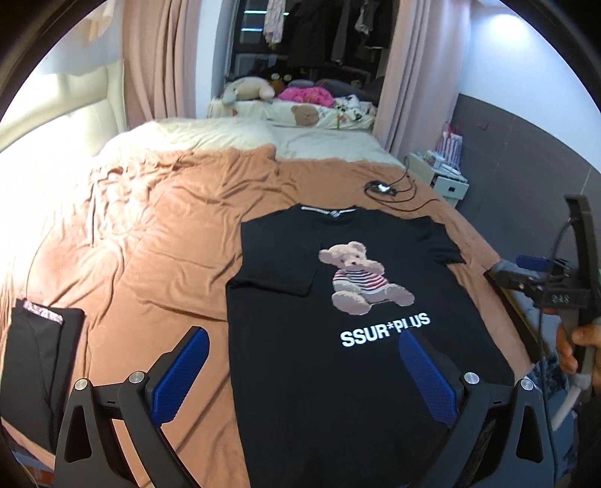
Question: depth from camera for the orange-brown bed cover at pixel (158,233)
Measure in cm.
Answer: It's about 52.2 centimeters away.

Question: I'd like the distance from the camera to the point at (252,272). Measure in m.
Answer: The depth is 0.462 meters.

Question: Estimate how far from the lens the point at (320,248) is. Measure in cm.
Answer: About 55.6 centimeters.

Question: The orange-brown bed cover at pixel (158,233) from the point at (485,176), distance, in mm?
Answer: About 2056 millimeters apart.

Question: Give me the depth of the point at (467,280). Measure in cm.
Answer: About 53.6 centimeters.

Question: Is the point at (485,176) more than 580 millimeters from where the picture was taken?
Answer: yes

